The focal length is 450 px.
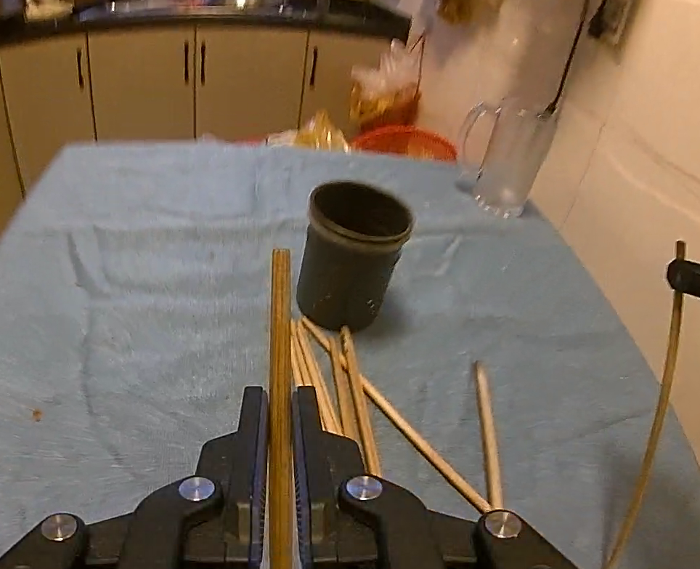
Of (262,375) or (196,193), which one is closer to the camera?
(262,375)

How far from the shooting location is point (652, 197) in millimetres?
539

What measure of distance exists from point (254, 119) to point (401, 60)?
563 mm

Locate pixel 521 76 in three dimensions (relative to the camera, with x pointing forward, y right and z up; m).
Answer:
(0.818, 0.375, 0.428)

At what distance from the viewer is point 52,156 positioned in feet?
4.39

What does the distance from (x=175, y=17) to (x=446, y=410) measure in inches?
54.66

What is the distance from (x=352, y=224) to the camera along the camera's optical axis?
0.37 metres

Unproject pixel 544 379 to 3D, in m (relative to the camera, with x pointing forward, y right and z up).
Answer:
(0.377, 0.181, -0.085)

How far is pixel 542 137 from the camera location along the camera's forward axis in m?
0.53

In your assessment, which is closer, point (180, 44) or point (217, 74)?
point (180, 44)

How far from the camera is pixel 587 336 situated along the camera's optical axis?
43.6 cm

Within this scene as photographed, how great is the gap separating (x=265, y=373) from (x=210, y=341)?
0.05m

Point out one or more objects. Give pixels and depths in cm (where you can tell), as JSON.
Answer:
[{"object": "dark utensil cup", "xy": [354, 255], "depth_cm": 31.9}, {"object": "blue cloth", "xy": [153, 309], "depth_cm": 34.6}, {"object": "wooden chopstick", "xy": [282, 324]}]

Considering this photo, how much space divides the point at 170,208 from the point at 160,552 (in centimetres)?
45.3

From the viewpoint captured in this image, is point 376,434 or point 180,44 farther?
point 180,44

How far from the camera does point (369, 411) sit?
0.32 metres

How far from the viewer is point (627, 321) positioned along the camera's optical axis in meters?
0.59

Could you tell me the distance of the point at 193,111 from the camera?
1378mm
